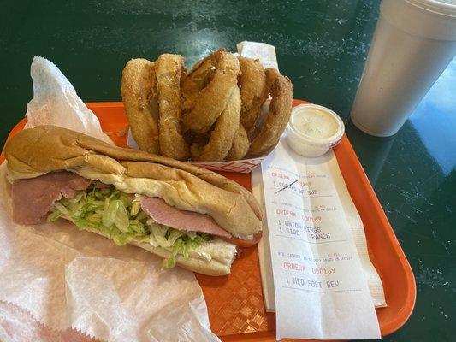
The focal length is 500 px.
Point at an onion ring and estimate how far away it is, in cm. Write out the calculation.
Pixel: (170, 106)
Endpoints: (168, 54), (174, 158)
Size in pixels = sqrt((174 - 168)^2 + (158 - 54)^2) = 104 px
True size: about 10.6 cm
Depth = focal length * true size / size in pixels = 500 * 10.6 / 104 = 51.0 cm
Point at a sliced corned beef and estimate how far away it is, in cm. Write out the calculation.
Pixel: (180, 217)
Endpoints: (140, 202), (231, 236)
Size in pixels = sqrt((231 - 140)^2 + (236 - 202)^2) = 97 px
True size: about 9.0 cm
Depth = focal length * true size / size in pixels = 500 * 9.0 / 97 = 46.4 cm
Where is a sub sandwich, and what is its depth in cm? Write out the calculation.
Pixel: (131, 197)
Endpoints: (8, 159), (259, 236)
Size in pixels = sqrt((259 - 8)^2 + (236 - 159)^2) = 263 px
True size: about 24.7 cm
Depth = focal length * true size / size in pixels = 500 * 24.7 / 263 = 47.0 cm
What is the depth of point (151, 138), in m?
0.508
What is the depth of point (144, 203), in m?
0.455
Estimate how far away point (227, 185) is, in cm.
47.8
